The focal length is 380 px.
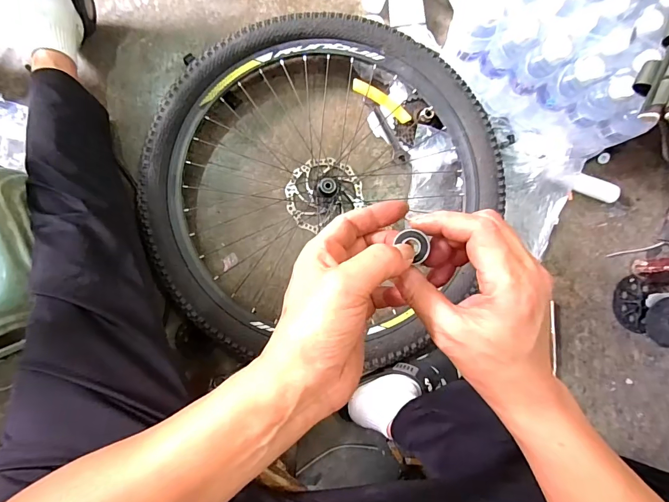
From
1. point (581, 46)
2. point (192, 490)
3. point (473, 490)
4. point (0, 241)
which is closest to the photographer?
point (192, 490)

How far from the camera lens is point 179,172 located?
0.681m

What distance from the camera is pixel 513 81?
0.696 m

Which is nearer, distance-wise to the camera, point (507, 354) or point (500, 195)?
point (507, 354)

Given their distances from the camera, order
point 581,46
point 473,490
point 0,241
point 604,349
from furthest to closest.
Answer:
point 604,349
point 581,46
point 0,241
point 473,490

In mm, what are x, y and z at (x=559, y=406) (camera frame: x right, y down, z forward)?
(146, 101, 254)

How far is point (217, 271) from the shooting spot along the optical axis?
728 mm

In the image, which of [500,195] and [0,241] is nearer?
[0,241]

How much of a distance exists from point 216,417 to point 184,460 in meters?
0.028

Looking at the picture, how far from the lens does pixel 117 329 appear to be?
0.450 meters

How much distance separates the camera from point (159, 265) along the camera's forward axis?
64.8cm

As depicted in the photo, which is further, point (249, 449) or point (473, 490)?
point (473, 490)

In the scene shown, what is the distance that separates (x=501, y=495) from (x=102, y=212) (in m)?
0.585

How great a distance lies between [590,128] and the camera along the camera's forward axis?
0.710 metres

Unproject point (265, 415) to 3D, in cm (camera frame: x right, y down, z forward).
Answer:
(-4.1, 9.8, 22.6)

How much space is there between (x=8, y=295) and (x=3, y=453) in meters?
0.225

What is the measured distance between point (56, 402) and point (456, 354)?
1.298ft

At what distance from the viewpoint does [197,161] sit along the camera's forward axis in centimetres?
73.6

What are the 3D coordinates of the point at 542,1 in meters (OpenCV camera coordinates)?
(0.332, -0.399, 0.630)

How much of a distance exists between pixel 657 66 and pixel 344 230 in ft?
1.994

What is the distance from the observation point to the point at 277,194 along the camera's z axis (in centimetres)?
74.9

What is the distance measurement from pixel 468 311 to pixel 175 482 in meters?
0.203

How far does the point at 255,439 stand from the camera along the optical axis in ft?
0.746
